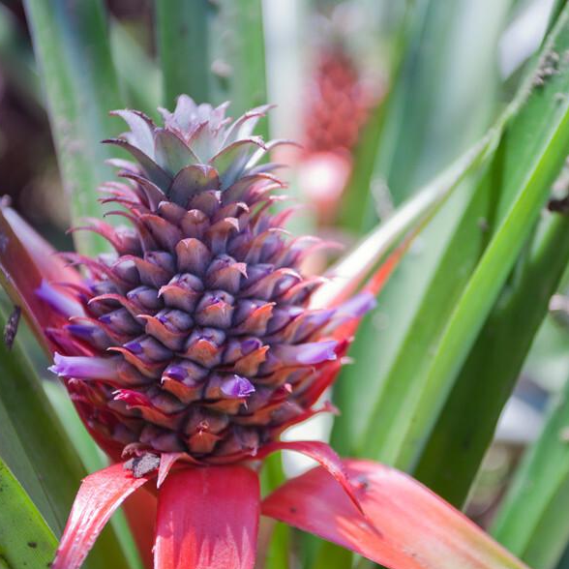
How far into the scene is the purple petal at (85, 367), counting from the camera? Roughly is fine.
31 centimetres.
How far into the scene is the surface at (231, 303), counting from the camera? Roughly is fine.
32 centimetres.
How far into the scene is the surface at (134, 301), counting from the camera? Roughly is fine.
32 centimetres.
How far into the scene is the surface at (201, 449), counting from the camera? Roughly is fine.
32 centimetres.
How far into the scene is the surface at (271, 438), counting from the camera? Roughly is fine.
34 centimetres.
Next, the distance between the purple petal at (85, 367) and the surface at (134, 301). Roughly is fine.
2 centimetres.
